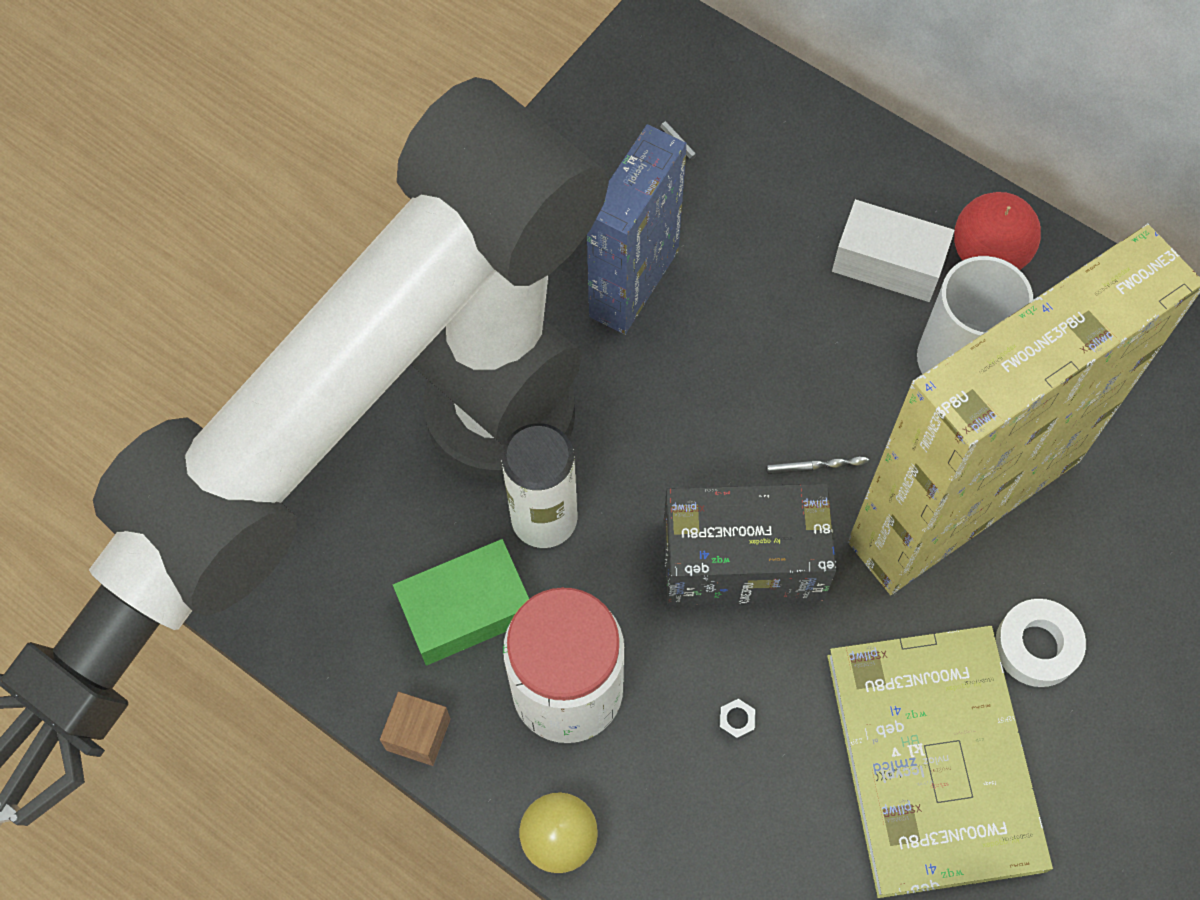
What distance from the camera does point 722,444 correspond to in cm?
130.4

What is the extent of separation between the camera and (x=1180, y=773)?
3.924ft

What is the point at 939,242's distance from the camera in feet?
4.36

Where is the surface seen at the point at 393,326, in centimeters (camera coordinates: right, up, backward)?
(-13.3, 7.9, -102.0)

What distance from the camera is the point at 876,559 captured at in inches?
48.55

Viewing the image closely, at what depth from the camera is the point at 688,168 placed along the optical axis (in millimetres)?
1408

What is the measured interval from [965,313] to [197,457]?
25.41 inches

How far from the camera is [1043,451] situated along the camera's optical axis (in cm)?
115.0

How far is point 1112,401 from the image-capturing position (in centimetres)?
115.9

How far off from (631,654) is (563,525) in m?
0.11

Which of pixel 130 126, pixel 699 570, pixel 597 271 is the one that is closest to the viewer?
pixel 699 570

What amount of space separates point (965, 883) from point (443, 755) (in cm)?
39.8

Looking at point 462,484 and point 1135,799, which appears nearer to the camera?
point 1135,799

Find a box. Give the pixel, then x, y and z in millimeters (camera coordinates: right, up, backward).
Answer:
[636, 229], at (28, 168, -1209)

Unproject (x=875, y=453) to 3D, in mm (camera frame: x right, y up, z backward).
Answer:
(225, -3, -1300)

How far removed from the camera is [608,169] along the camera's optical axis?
1408 millimetres

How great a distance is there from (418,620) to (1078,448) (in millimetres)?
527

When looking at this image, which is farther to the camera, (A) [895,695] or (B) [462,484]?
(B) [462,484]
